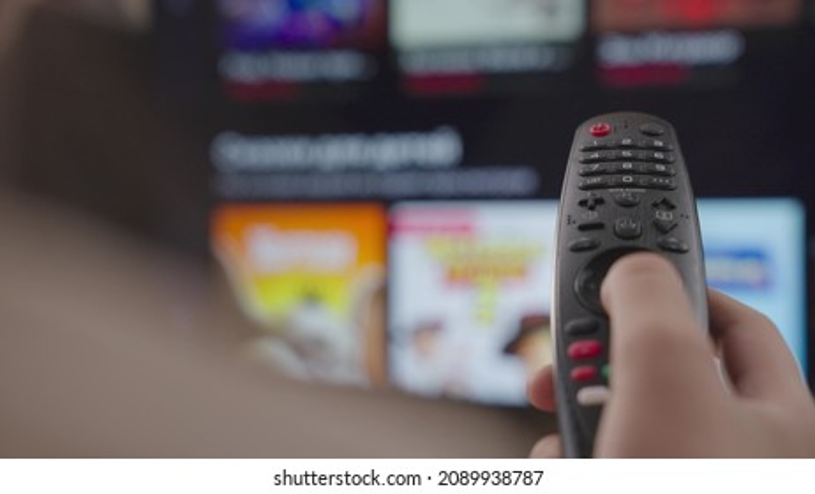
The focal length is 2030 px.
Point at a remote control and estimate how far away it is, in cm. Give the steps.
Location: (605, 230)
Edges: (567, 456), (644, 117)
Span in the image = sqrt((644 - 567)^2 + (456 - 117)^2) = 348 px
Actual span: about 12.0 cm
Depth = focal length * actual span / span in the image = 2030 * 12.0 / 348 = 70.0 cm
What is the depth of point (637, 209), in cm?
70.6
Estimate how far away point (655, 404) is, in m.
0.638
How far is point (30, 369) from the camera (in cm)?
104.6
